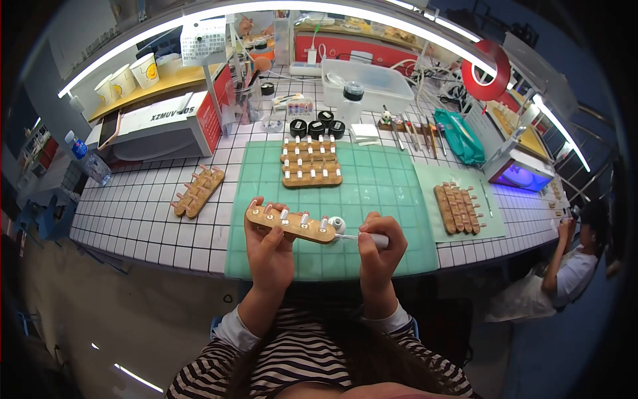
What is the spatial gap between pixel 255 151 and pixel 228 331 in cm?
37.4

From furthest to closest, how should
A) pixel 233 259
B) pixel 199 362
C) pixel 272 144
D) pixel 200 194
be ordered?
1. pixel 272 144
2. pixel 200 194
3. pixel 233 259
4. pixel 199 362

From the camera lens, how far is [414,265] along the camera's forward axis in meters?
0.335

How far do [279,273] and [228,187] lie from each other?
0.696 ft

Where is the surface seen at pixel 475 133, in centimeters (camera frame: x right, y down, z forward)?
(51.2, -23.2, 45.9)

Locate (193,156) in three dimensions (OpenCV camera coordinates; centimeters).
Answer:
(-27.8, -12.0, 41.5)

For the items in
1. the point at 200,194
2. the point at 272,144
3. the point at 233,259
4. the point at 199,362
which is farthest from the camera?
the point at 272,144

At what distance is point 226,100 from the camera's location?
1.376 ft

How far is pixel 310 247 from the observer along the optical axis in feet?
1.128

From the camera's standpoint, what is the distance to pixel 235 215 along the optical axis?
1.176 ft

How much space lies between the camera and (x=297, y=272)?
321mm

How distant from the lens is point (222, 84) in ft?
1.303

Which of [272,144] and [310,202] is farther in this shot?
[272,144]

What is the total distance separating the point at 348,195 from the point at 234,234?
0.730 feet

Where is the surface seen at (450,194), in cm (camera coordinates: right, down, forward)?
(30.4, -2.8, 37.6)

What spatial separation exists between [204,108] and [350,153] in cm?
32.8

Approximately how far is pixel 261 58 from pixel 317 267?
438 millimetres

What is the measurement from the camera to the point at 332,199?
15.20 inches

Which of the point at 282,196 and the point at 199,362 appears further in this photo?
the point at 282,196

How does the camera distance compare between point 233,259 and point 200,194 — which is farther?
point 200,194

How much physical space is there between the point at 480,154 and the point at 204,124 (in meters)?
0.694

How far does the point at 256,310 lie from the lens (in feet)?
0.924

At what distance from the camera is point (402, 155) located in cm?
45.1
